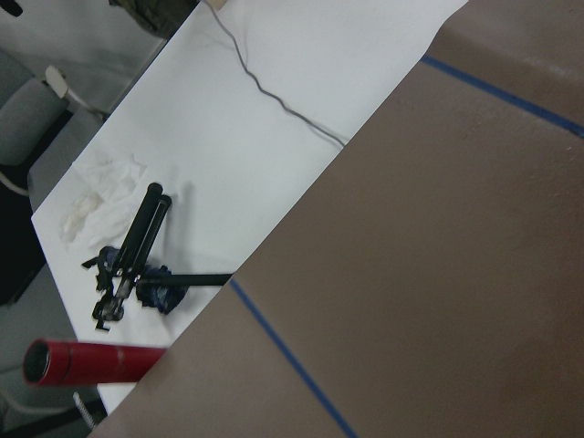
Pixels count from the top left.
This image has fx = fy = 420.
- the spot at [213, 125] camera depth (inches): 33.8
- the spot at [390, 111] depth from viewpoint (inches): 21.3
- measured distance the spot at [390, 111] to the spot at [213, 125] (inches): 16.9
- the spot at [11, 156] camera range (inches): 69.5
- distance from camera to the spot at [404, 90] (inches): 21.2
- range to the spot at [522, 318] (inches): 15.8
- the spot at [307, 83]-the spot at [471, 118] closer to camera: spot at [471, 118]
- the spot at [404, 90] / the spot at [471, 118] distance (inches): 3.7
